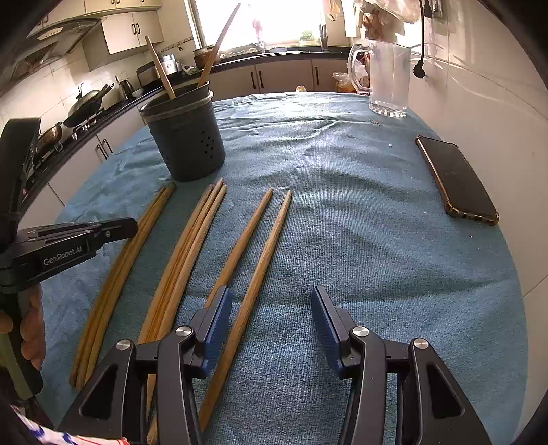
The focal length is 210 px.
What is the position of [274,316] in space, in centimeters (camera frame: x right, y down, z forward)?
(0.2, 4.8, 12.1)

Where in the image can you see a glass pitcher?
[389, 79]

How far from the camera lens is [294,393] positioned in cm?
8.9

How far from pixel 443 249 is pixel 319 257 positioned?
107 millimetres

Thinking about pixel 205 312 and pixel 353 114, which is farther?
pixel 353 114

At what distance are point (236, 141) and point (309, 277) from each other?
0.223 metres

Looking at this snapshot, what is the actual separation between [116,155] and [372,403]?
0.563m

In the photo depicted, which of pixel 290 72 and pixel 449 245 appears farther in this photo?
pixel 290 72

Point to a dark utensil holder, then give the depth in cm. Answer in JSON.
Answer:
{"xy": [187, 137], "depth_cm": 18.6}

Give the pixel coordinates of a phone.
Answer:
(456, 178)

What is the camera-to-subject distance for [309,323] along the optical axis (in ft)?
0.378

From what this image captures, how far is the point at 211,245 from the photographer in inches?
6.42

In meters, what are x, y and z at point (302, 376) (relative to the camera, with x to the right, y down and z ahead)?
(0.018, 0.076, 0.095)

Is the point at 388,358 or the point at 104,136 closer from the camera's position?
the point at 388,358

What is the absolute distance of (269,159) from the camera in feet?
0.762

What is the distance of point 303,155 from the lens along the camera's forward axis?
0.226 meters

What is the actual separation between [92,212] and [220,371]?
302 millimetres

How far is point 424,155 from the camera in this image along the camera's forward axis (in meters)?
0.201

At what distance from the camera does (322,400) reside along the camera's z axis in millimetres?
84

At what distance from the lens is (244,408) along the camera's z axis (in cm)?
8.6

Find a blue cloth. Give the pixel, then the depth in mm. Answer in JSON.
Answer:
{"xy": [360, 219], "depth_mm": 159}
